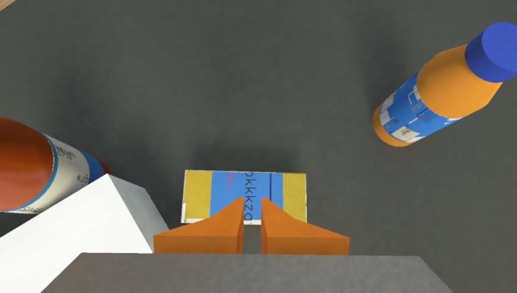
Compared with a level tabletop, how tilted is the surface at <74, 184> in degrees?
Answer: 90
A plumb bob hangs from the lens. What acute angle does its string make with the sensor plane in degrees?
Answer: 75
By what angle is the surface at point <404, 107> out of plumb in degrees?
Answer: 0
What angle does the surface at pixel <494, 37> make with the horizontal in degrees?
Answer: 0
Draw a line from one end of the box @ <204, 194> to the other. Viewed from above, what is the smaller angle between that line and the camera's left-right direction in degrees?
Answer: 1
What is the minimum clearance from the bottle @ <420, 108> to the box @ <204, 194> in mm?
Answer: 86
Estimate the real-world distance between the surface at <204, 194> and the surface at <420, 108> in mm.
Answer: 166
